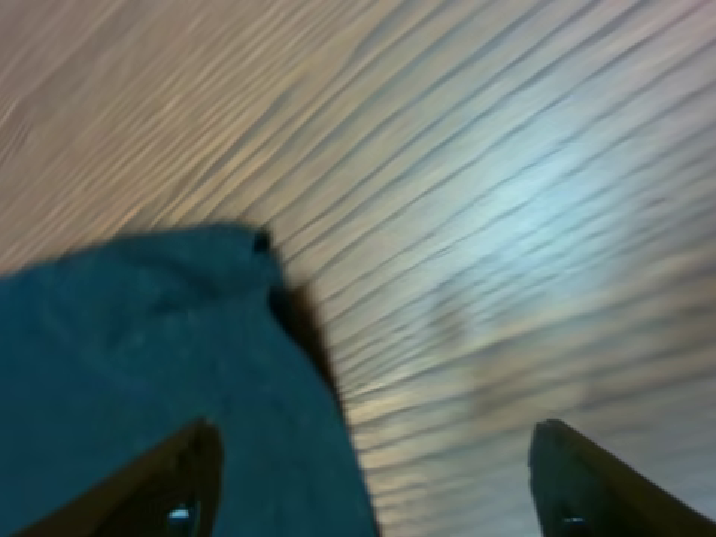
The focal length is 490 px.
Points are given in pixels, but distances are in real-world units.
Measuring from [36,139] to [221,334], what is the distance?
167mm

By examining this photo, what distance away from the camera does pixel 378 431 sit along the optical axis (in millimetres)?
186

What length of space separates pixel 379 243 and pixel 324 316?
1.48 inches

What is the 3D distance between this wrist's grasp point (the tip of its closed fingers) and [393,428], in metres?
0.09

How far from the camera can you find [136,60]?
0.768 ft

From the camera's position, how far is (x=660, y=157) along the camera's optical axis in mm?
140

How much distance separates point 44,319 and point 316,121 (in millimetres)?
188

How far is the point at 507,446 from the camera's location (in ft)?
0.54

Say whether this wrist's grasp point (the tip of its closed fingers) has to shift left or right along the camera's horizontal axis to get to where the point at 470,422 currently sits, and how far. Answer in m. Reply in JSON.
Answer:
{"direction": "right", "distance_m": 0.037}

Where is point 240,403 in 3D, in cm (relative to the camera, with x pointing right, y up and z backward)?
(-5.0, -5.7, -20.8)

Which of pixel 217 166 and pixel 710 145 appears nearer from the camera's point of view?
pixel 710 145

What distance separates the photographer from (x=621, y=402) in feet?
0.48

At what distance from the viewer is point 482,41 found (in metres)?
0.16

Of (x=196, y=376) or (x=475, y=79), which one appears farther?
(x=196, y=376)

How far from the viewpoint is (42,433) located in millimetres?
274

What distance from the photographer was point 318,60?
19.0 centimetres

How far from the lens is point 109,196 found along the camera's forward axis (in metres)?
0.25

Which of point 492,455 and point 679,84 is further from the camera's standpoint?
point 492,455

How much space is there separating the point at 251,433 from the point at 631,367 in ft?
0.49

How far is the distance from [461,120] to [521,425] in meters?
0.11

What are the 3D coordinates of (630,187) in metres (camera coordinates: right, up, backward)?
(0.083, 0.025, -0.144)

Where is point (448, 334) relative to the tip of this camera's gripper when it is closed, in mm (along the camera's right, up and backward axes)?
(29, 11, -77)

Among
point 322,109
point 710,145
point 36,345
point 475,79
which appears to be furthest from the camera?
point 36,345

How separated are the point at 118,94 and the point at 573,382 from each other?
24.0 cm

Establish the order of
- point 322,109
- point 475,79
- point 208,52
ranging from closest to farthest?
point 475,79, point 322,109, point 208,52

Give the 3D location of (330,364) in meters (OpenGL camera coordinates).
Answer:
(-0.011, -0.038, -0.194)

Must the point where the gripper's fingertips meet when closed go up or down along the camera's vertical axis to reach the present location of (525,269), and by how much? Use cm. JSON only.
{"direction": "up", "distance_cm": 3.4}
